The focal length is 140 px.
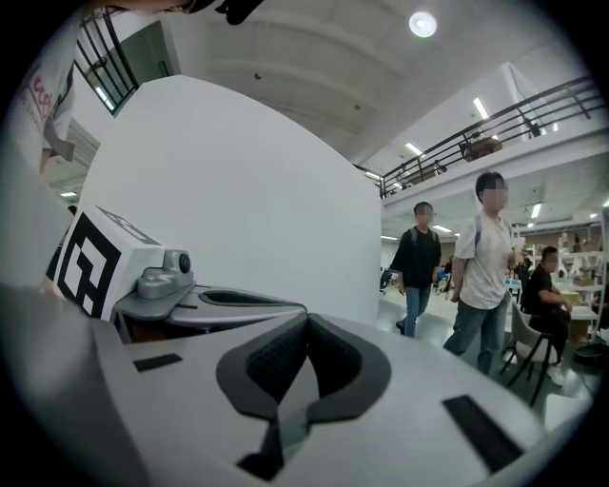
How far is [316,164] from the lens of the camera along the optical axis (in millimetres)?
1510

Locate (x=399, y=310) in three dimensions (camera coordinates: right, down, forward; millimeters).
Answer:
(2322, 1732, 3119)

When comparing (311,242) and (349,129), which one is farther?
(349,129)

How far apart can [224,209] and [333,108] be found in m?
5.647

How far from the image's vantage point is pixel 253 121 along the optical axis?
1285 millimetres

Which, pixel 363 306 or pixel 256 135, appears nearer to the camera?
pixel 256 135

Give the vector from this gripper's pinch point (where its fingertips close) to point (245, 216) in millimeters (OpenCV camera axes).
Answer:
(-552, -287, 1110)

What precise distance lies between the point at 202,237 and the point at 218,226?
0.167 meters

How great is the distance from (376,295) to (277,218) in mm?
1511

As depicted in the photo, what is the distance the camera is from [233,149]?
3.922 ft

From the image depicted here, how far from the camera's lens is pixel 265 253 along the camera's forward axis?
126.8 cm

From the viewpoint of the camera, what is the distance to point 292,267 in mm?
1349

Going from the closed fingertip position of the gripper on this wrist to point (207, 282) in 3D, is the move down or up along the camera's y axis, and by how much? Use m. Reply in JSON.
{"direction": "down", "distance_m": 0.291}

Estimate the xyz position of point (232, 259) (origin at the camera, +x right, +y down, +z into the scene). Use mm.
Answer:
(-648, 144, 1159)

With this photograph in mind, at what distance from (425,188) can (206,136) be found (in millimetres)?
4004

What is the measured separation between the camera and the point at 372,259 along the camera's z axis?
1.698 m

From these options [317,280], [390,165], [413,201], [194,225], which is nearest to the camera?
[194,225]

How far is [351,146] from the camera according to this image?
561.6 centimetres

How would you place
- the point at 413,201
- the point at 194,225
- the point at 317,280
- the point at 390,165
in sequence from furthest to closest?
the point at 390,165 > the point at 413,201 > the point at 317,280 > the point at 194,225

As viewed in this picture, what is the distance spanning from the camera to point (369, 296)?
164.9 centimetres

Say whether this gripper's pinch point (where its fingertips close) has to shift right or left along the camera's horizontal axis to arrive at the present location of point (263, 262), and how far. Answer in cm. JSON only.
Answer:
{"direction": "left", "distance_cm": 39.3}

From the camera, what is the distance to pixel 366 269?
5.422ft

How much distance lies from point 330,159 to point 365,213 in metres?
0.793

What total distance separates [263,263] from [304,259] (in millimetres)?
390

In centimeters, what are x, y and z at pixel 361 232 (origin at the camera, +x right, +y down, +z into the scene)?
(63.5, -11.9, 165.9)

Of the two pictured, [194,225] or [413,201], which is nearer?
[194,225]

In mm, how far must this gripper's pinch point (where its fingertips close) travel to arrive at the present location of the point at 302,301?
1365
